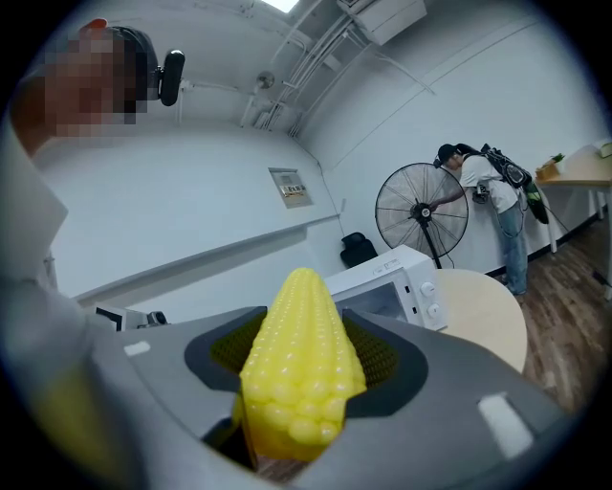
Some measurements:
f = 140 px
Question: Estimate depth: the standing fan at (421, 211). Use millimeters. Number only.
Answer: 934

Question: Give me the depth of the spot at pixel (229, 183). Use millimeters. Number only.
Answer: 1171

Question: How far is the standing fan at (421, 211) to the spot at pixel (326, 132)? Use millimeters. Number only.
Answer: 1721

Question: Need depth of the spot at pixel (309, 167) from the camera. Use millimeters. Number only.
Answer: 1987

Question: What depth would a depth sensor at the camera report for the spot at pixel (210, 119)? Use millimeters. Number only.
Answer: 1248

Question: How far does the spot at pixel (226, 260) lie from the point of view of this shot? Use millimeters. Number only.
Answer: 1072

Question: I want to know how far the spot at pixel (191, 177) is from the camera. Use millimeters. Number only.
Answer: 970

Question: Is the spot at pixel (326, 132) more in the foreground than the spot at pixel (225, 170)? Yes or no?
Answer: no

